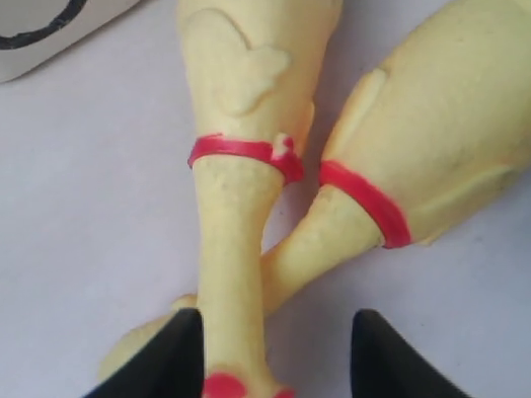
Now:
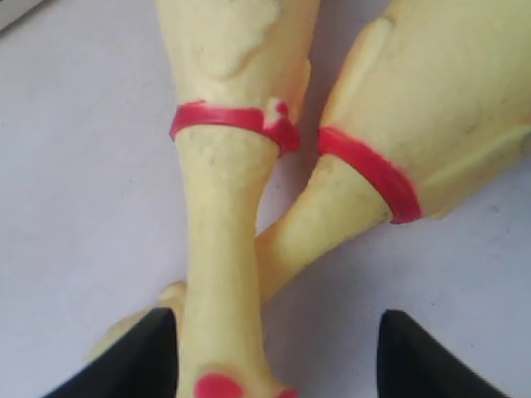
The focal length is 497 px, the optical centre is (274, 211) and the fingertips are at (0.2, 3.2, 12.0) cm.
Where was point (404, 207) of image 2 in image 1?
[395, 233]
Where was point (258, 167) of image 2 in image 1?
[266, 193]
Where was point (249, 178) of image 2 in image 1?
[258, 202]
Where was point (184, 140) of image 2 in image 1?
[201, 167]
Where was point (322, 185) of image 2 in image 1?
[322, 212]
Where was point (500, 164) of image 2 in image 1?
[482, 198]
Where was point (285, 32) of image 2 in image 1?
[293, 79]
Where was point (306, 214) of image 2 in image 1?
[307, 236]
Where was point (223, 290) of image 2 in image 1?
[230, 300]
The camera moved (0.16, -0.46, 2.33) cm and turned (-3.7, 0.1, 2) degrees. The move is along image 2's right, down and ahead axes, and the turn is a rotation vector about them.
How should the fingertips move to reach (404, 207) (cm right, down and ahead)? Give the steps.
In image 1: (395, 233)
Lens distortion: small
With the camera's turn undone = (395, 233) rotated by (3.7, -0.1, -2) degrees = (394, 197)
Shift in x = 394 − 404 = -10 px
Pixels from centre = 394 − 274 = 120 px
Depth = (focal length × move right − pixels from centre × move ahead) / shift = (497 × 0.16 − 120 × 2.33) / (-10) = (79.52 − 279.6) / (-10) = -200.08 / (-10) = 20.0 cm
Right of the camera = (x − centre x) × depth / focal length = (404 − 274) × 20.0 / 497 = 5.2 cm
Down from the camera = (y − centre y) × depth / focal length = (207 − 211) × 20.0 / 497 = -0.2 cm
Offset = (right, down, depth) − fingertips = (5.2, -0.2, 20.0) − (0.2, 3.2, 12.0) = (5.0, -3.4, 8.0) cm
If I closed now, would that point be between the fingertips? no
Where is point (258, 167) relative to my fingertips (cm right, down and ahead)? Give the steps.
In image 1: (266, 193)
Lens distortion: small
With the camera's turn undone = (266, 193) rotated by (3.7, -0.1, -2) degrees = (264, 161)
Shift in x = 264 − 258 = 6 px, too small to triangulate
Estimated depth ≈ 18.2 cm
Right of the camera = (x − centre x) × depth / focal length = (258 − 274) × 18.2 / 497 = -0.6 cm
Down from the camera = (y − centre y) × depth / focal length = (167 − 211) × 18.2 / 497 = -1.6 cm
Offset = (right, down, depth) − fingertips = (-0.6, -1.6, 18.2) − (0.2, 3.2, 12.0) = (-0.8, -4.8, 6.2) cm
If I closed now, would that point be between the fingertips? no
